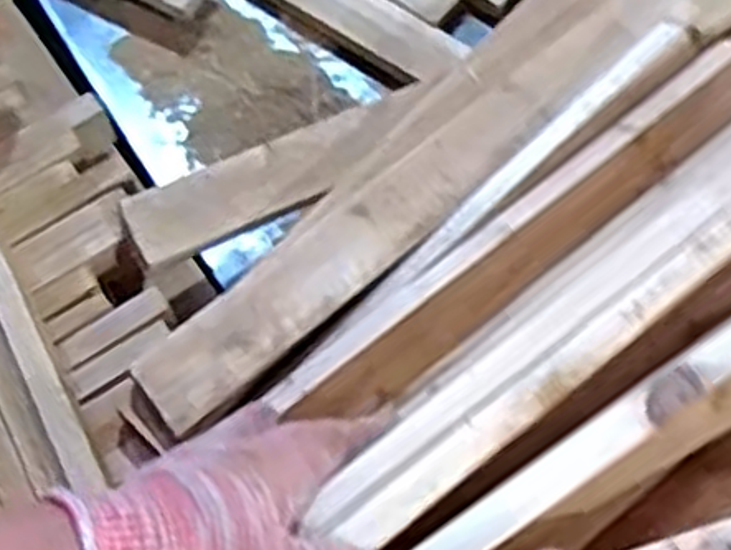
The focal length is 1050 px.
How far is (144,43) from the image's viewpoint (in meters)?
0.83

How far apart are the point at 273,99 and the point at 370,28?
9.5cm

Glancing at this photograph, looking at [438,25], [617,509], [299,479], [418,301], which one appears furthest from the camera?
[438,25]

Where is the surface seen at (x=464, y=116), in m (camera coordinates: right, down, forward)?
(0.065, -0.105, 0.698)

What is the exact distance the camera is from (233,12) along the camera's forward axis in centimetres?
85.3

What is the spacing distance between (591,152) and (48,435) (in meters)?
0.38

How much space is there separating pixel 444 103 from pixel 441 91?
0.053ft

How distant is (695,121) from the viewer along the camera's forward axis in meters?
0.71

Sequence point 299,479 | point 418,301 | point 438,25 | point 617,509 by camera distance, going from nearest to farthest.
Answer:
point 299,479 < point 617,509 < point 418,301 < point 438,25

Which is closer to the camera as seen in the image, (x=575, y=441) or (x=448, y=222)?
(x=575, y=441)

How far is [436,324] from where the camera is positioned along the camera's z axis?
2.123 feet

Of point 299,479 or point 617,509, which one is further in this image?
point 617,509

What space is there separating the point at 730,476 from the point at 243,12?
504 millimetres

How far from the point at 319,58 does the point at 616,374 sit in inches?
14.86

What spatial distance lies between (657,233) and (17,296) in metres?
0.36

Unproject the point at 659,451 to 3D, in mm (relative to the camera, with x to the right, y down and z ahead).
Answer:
(152, 90, 576)

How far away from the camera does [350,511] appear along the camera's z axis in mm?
503

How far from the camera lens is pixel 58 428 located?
59.0cm

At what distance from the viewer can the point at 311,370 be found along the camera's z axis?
0.61 metres

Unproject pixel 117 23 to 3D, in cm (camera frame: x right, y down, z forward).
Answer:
(-20.4, -20.6, 83.7)

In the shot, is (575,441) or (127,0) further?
(127,0)

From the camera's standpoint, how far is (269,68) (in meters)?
0.84

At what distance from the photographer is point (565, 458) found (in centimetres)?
52.3
